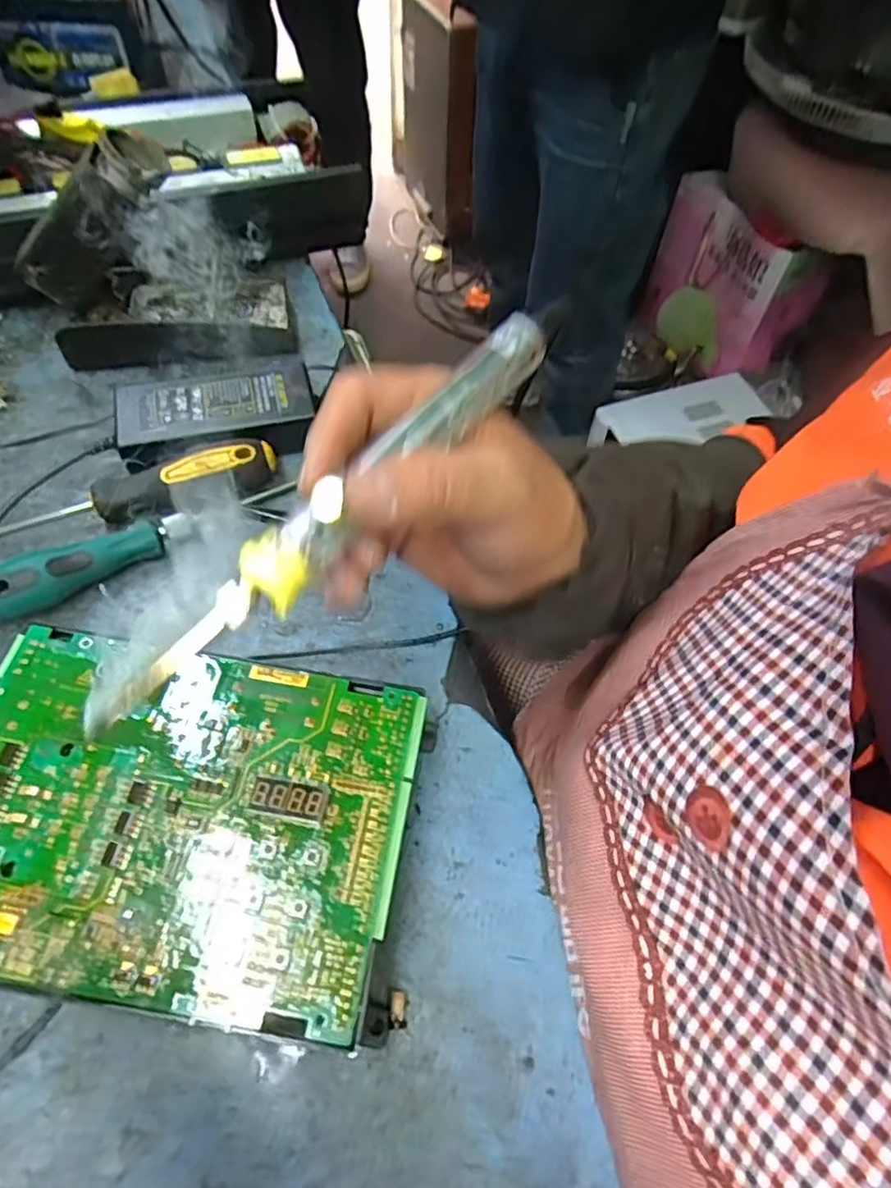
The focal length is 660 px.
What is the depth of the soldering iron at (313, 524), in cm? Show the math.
Edges: (84, 733), (547, 339)
True size parallel to the image plane: about 21.6 cm
Size in pixels = sqrt((547 - 84)^2 + (733 - 339)^2) = 608 px
Distance = focal length * true size / size in pixels = 660 * 21.6 / 608 = 23.4 cm
